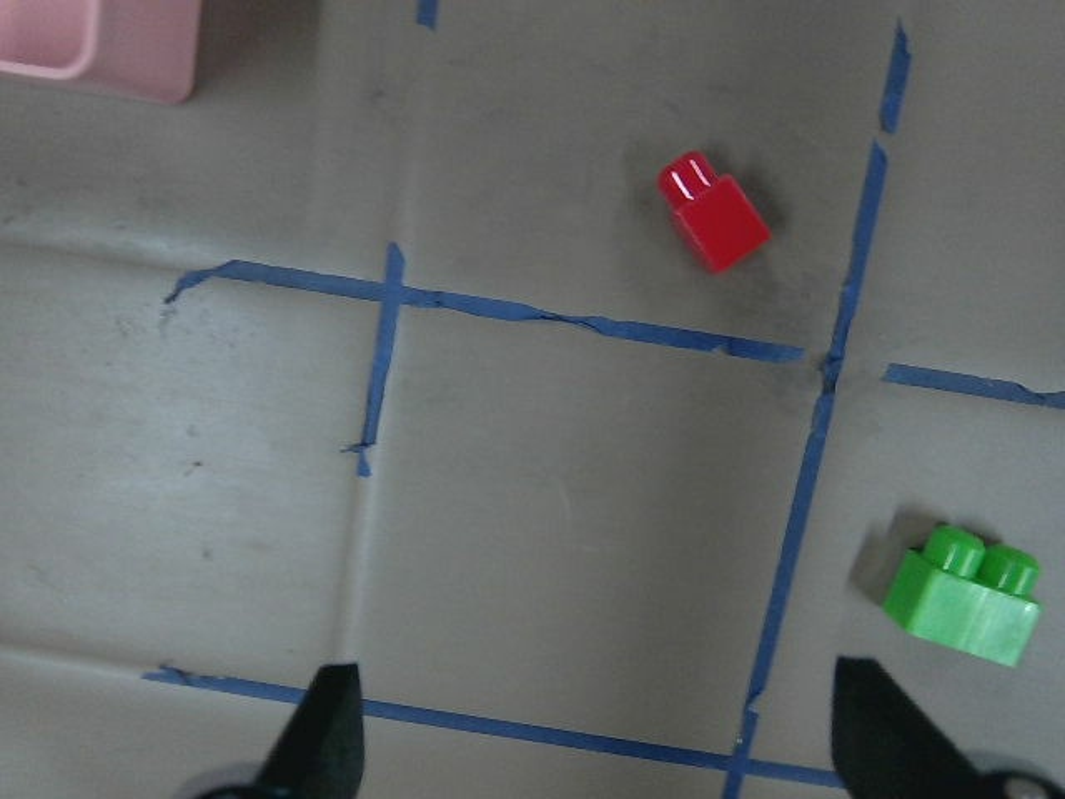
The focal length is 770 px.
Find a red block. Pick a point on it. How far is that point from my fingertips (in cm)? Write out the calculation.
Where the fingertips would meet: pixel (592, 678), depth: about 16.0 cm
Red block: pixel (716, 210), depth: about 37.2 cm
Ahead = object depth - fingertip depth = 37.2 - 16.0 = 21.2 cm
Right of the fingertips: about 7.5 cm
Down from the fingertips: about -14.8 cm
Distance = sqrt(ahead^2 + right^2 + down^2) = sqrt(21.2^2 + 7.5^2 + (-14.8)^2) = 26.9 cm
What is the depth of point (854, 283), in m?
0.408
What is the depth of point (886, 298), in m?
0.409
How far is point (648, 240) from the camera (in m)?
0.406
